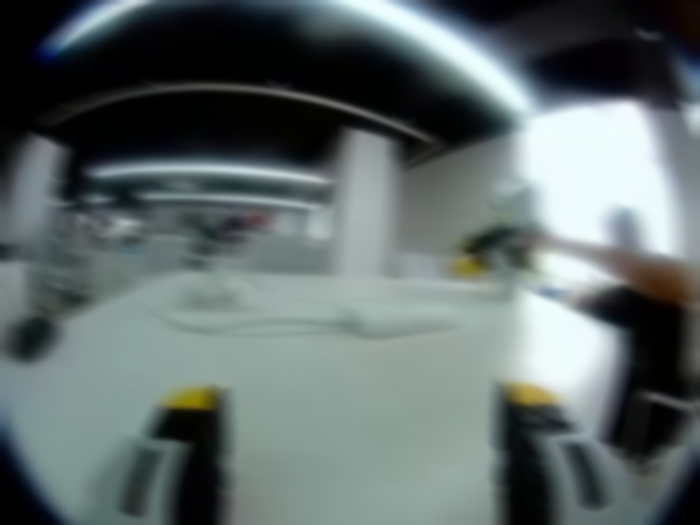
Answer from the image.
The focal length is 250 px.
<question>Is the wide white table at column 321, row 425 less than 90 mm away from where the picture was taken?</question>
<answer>No</answer>
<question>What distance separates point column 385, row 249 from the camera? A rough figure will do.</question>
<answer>That's 3195 mm.</answer>
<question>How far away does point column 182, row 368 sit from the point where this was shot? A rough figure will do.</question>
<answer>I'd say 180 mm.</answer>
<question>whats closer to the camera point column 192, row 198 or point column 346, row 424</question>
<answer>Point column 346, row 424 is in front.</answer>
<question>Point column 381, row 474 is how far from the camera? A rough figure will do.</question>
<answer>Depth: 97 mm.</answer>
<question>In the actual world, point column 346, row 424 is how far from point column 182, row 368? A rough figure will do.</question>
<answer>Roughly 164 mm.</answer>
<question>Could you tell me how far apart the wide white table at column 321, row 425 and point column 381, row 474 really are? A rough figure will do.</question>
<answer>About 60 mm, straight-line.</answer>
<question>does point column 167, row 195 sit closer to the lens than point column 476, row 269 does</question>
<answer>No</answer>
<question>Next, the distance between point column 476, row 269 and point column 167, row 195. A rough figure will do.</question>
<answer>My estimate is 4828 mm.</answer>
